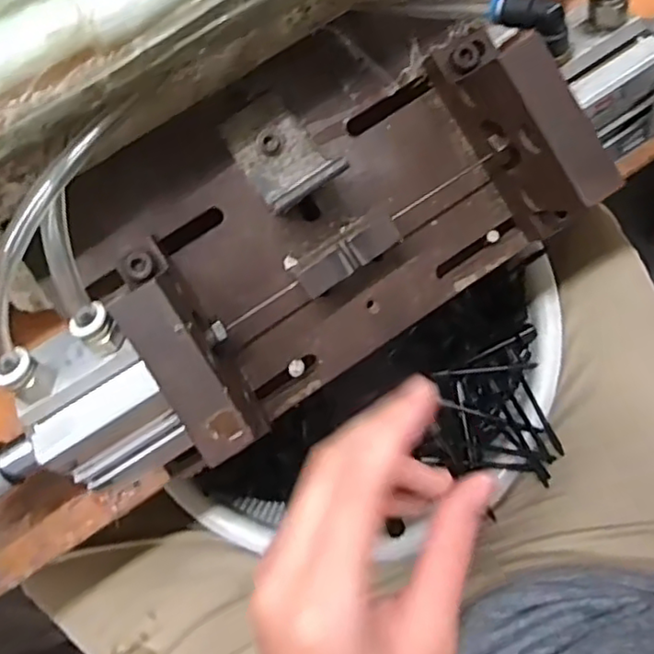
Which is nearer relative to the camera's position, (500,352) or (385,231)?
(385,231)

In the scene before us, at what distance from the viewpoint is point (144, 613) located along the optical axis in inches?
18.53

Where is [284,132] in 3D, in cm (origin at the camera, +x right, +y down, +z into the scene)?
(-2.0, -9.3, 28.2)

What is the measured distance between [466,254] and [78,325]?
0.186 m

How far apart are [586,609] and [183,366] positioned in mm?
290

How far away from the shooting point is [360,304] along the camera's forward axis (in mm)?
307

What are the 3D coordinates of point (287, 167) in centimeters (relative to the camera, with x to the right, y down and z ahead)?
(-1.9, -7.6, 28.5)

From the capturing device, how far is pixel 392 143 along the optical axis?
0.295m

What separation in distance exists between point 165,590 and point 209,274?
0.926ft

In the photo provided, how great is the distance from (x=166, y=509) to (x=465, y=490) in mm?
332

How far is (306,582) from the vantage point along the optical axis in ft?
0.703

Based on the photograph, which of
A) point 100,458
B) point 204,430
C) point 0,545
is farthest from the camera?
point 0,545

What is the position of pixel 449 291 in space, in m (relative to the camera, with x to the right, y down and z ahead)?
(0.061, -0.020, 0.313)

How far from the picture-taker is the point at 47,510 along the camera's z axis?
1.078ft

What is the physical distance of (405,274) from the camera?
0.307m

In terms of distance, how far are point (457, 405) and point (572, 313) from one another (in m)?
0.124

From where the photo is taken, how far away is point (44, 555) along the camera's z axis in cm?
33.0

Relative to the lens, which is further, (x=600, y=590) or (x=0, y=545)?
(x=600, y=590)

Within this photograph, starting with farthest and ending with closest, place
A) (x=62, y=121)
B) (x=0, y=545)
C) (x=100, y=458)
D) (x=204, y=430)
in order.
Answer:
1. (x=0, y=545)
2. (x=100, y=458)
3. (x=204, y=430)
4. (x=62, y=121)

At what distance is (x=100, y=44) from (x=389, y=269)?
0.168 metres

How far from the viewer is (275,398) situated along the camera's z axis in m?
0.308

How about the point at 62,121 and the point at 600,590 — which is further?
the point at 600,590

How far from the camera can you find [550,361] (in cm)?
50.8
